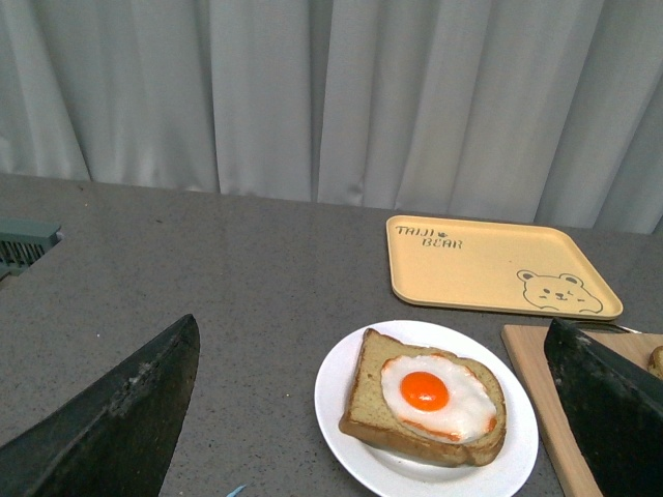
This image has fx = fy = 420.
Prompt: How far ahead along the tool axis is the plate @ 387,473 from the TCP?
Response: 117mm.

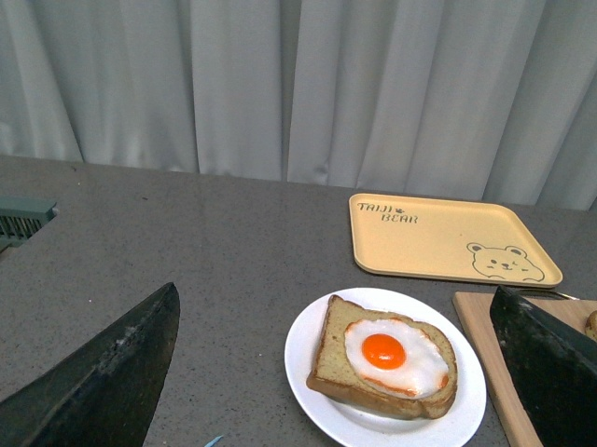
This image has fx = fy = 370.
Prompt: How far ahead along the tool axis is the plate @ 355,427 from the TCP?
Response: 116mm.

